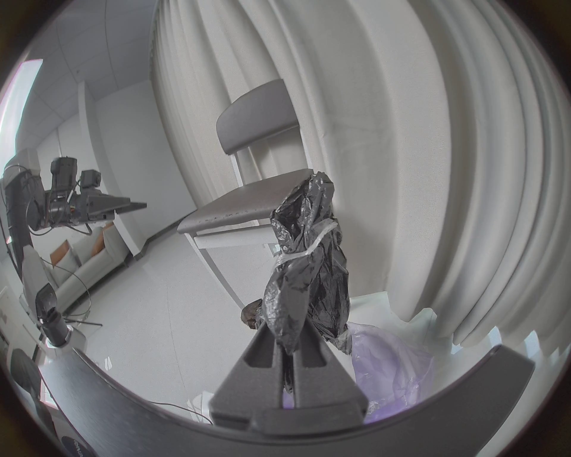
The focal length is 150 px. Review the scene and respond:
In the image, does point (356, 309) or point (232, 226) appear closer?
point (232, 226)

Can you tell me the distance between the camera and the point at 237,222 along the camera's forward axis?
313 mm

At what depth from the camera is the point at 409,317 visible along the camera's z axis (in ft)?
1.110

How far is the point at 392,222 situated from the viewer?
34.5 centimetres

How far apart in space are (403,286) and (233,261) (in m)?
0.947

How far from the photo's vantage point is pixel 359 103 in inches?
9.02

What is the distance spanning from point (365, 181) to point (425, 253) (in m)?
0.197

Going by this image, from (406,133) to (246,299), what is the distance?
80.7 cm

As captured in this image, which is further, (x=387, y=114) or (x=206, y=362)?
(x=206, y=362)

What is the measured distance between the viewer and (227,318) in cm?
60.5

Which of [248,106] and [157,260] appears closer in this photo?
[248,106]

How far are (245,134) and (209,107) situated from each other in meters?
0.307

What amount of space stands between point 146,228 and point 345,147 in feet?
9.649

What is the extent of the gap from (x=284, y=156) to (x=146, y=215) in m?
2.603

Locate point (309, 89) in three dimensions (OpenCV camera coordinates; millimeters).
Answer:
(48, -271, 233)

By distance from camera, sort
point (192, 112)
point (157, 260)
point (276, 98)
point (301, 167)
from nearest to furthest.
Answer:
point (276, 98), point (301, 167), point (192, 112), point (157, 260)

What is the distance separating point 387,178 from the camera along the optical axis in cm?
29.4

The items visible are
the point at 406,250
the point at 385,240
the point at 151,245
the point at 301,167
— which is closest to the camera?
the point at 406,250

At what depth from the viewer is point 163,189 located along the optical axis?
6.738ft

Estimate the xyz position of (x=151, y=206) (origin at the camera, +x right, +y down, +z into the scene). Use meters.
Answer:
(-2.160, -0.379, 1.980)

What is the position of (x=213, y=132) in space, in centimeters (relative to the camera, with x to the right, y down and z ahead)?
(-40.8, -55.0, 74.2)

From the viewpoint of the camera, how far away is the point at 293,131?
1.803 feet

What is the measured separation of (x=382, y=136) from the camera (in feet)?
0.829
